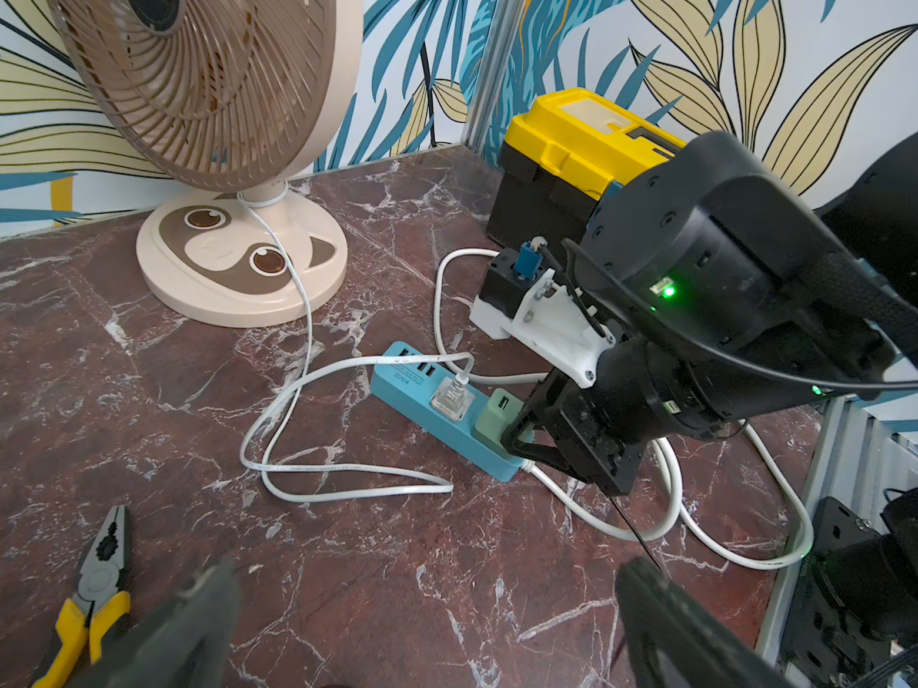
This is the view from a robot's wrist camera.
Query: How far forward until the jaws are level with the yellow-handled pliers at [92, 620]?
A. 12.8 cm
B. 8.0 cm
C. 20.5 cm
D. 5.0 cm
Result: B.
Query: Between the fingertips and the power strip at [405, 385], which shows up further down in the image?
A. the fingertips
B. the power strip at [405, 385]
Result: A.
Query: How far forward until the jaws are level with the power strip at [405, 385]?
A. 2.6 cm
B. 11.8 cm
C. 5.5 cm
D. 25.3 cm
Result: D.
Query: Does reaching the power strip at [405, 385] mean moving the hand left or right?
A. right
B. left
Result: B.
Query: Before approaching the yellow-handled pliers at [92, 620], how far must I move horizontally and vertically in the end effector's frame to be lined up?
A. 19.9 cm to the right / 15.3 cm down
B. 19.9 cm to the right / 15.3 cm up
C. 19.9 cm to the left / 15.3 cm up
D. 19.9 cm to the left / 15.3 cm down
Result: D.
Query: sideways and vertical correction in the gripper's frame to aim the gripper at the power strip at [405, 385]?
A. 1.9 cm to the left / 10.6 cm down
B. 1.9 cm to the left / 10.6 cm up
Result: A.
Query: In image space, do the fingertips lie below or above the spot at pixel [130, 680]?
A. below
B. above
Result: B.
